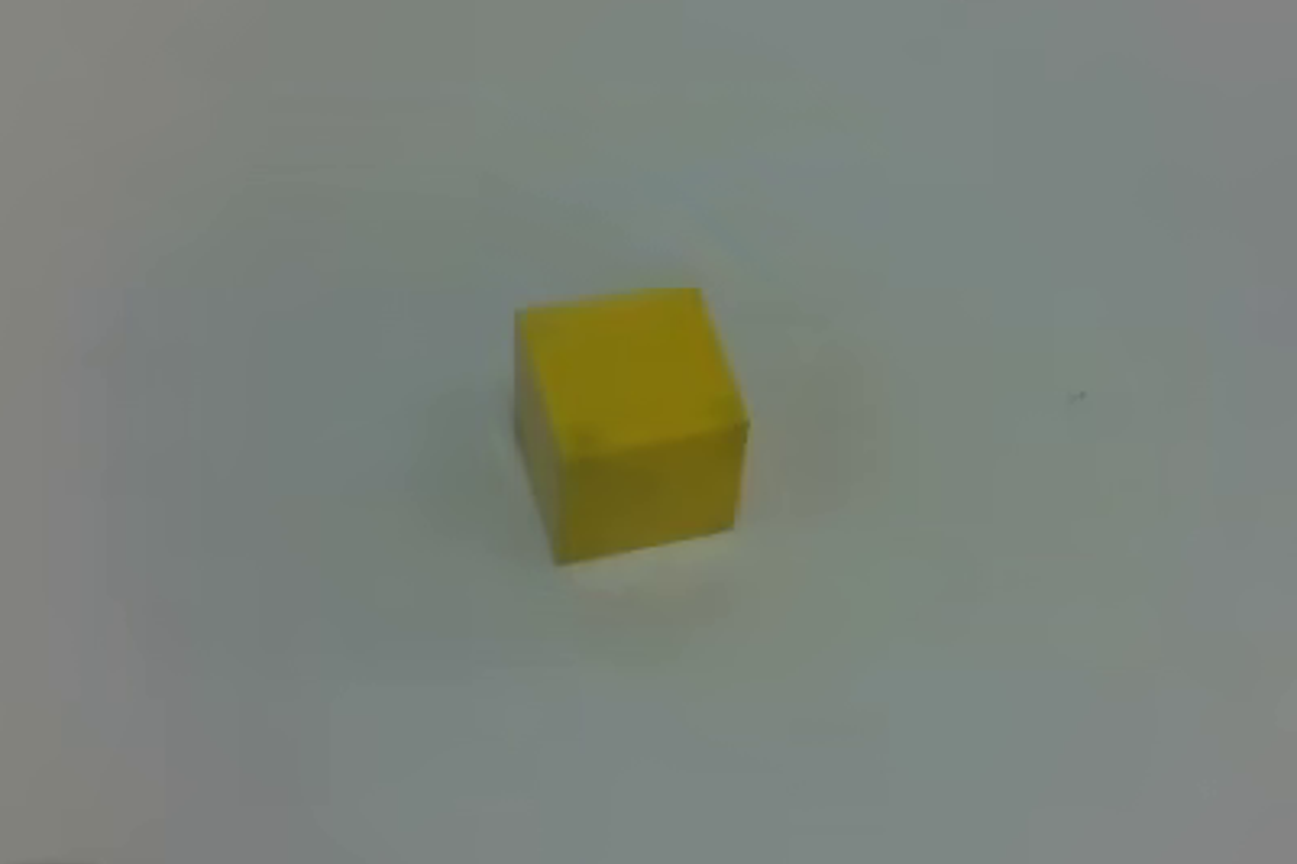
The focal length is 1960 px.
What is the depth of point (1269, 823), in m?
0.390
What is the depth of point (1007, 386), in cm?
45.4
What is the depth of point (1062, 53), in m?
0.527
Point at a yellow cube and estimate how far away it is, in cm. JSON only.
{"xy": [629, 396], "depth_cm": 39.6}
